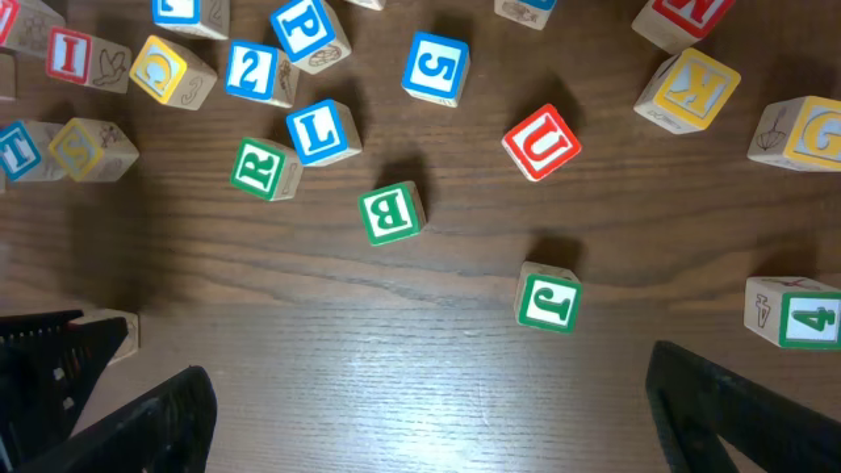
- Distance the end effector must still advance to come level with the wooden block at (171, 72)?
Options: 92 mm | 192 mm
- 192 mm
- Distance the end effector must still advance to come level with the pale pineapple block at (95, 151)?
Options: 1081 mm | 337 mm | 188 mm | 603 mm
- 188 mm
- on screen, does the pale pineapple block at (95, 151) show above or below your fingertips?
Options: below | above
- above
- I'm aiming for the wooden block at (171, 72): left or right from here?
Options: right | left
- left
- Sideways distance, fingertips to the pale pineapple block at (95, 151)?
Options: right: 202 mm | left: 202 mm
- left: 202 mm
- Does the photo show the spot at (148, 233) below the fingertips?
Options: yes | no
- no
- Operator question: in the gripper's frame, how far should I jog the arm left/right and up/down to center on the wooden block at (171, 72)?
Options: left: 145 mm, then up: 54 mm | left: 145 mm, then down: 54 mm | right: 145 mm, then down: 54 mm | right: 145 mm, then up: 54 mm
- left: 145 mm, then up: 54 mm
